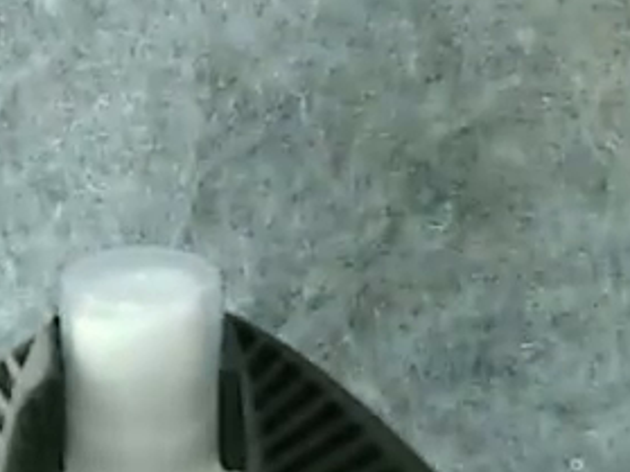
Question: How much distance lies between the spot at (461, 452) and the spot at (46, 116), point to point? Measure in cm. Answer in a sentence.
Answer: I'd say 12.1 cm.

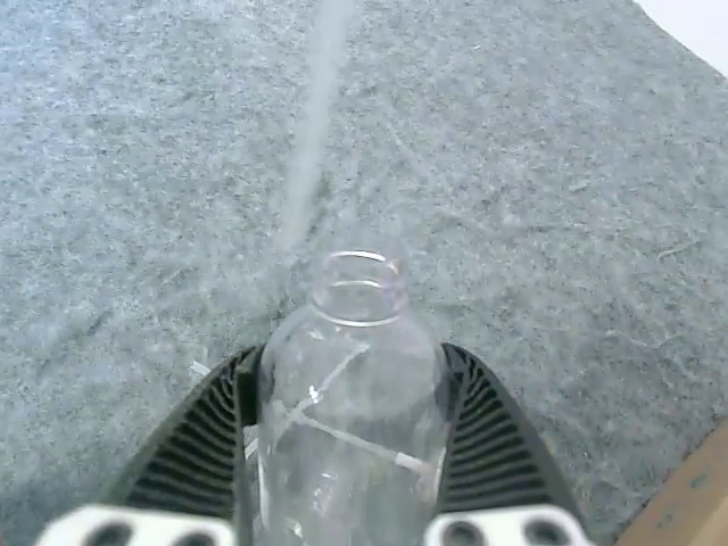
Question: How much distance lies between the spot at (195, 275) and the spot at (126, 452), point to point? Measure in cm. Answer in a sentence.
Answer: I'd say 7.9 cm.

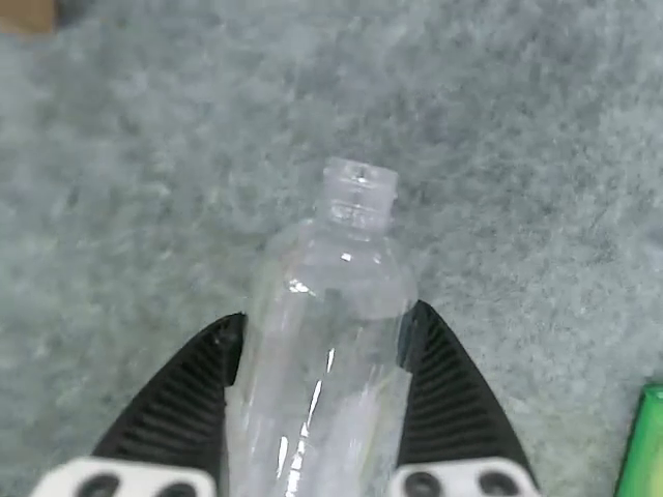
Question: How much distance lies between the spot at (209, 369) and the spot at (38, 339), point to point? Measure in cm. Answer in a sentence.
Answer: I'd say 8.8 cm.

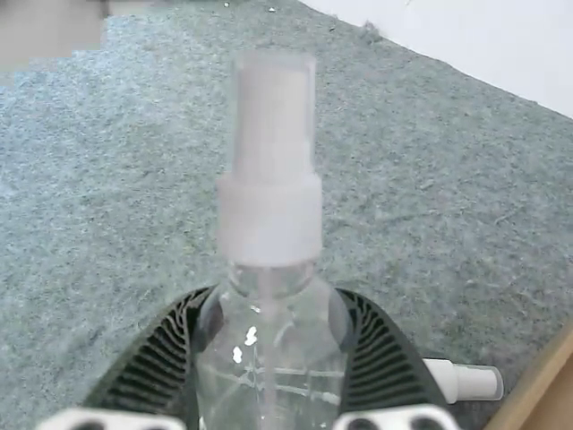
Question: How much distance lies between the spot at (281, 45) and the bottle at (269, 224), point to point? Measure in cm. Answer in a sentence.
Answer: I'd say 38.6 cm.

